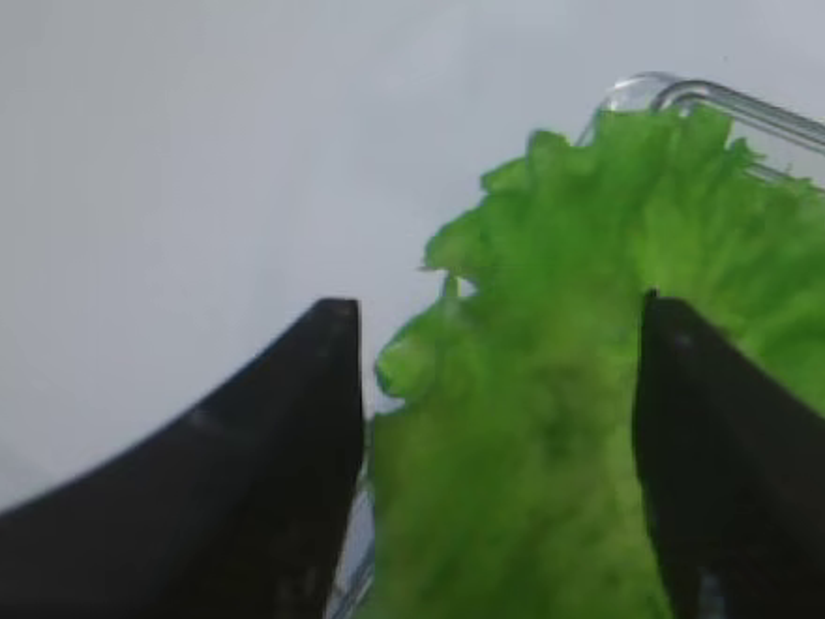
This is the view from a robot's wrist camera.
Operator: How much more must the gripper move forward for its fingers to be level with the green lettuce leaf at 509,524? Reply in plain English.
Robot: Along the tool axis, the green lettuce leaf at 509,524 sits beyond the tool tip by 1.4 cm.
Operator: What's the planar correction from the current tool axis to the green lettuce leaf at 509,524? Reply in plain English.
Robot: The sideways and vertical offset from the gripper's axis to the green lettuce leaf at 509,524 is 0.2 cm right and 2.8 cm down.
